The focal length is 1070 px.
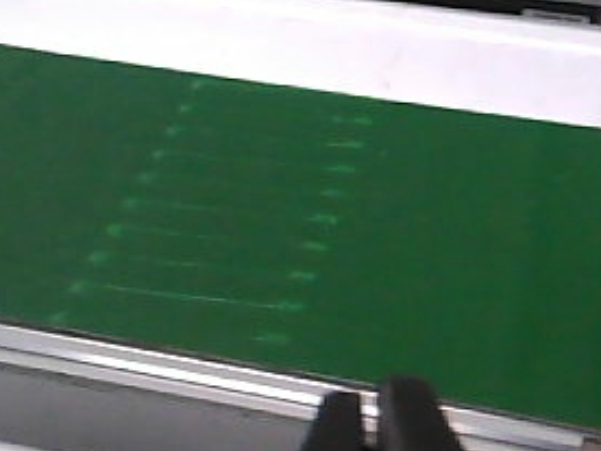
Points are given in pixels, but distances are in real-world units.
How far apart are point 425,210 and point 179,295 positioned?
0.311ft

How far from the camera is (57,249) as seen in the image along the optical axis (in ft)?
1.275

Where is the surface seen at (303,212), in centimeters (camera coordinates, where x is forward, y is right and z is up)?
(39.6, 0.1, 0.5)

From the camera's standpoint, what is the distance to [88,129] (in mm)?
436

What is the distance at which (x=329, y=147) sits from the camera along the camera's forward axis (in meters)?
0.422

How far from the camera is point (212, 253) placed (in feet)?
1.257

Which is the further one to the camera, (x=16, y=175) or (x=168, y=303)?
(x=16, y=175)

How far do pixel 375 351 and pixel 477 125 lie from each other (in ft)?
0.403

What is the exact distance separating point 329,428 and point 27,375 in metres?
0.297

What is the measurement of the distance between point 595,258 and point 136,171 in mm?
175

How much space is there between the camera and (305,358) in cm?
34.8

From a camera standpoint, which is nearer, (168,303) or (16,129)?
(168,303)

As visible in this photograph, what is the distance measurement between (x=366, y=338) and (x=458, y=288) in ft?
0.125

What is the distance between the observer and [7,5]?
2.112 feet

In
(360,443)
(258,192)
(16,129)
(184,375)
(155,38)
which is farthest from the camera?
(155,38)

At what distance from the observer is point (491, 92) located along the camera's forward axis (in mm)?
559

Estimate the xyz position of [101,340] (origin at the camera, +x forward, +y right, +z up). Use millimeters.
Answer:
(360, -65, -38)

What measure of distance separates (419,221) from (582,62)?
0.761 feet

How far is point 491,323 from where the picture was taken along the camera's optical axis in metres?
0.354

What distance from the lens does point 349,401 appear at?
10.9 cm

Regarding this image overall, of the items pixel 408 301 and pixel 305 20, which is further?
pixel 305 20

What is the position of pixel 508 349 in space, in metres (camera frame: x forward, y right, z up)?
(0.345, 0.067, -0.040)

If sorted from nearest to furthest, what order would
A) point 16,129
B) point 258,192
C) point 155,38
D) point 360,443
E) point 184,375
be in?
point 360,443
point 184,375
point 258,192
point 16,129
point 155,38
